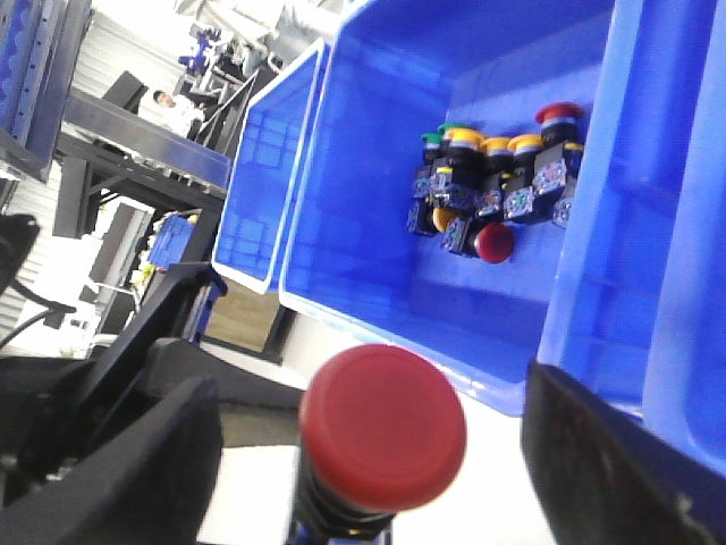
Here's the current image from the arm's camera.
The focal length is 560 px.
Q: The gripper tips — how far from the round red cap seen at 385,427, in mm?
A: 6
